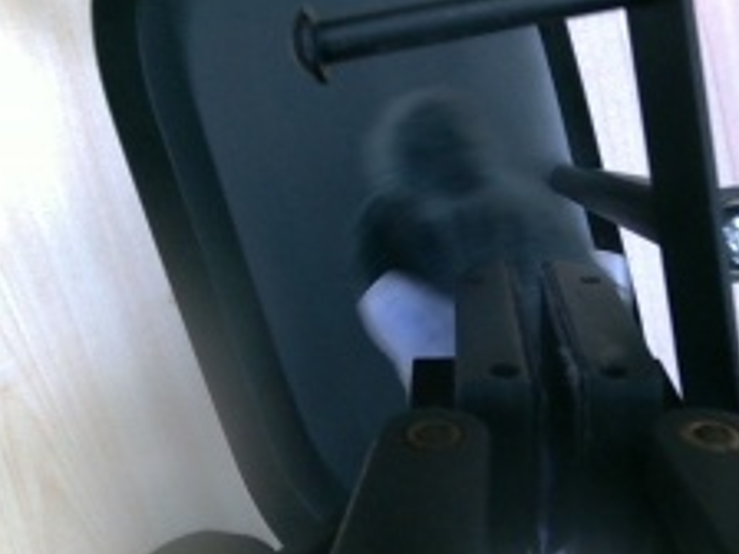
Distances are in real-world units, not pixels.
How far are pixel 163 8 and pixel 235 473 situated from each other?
182 millimetres

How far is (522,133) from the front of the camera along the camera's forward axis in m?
0.256

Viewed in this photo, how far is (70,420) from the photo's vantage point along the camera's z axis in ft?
1.017

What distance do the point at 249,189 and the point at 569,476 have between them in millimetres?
217

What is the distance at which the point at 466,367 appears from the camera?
0.081m

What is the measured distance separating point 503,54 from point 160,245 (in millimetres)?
148

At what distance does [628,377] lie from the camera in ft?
0.245

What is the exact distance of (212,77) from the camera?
272 millimetres

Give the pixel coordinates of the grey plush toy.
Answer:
(433, 206)

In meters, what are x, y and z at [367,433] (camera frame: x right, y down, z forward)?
(0.000, 0.063, 0.289)

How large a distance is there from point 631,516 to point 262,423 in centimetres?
23.4

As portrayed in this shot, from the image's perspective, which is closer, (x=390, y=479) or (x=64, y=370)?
(x=390, y=479)

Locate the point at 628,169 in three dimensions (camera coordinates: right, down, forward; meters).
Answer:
(0.096, -0.040, 0.255)

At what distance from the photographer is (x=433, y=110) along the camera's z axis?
0.261 meters

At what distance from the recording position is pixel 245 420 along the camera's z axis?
0.298 meters

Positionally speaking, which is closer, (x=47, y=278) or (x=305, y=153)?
(x=305, y=153)

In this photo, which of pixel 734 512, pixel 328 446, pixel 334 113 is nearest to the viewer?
pixel 734 512

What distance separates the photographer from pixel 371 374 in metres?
0.285
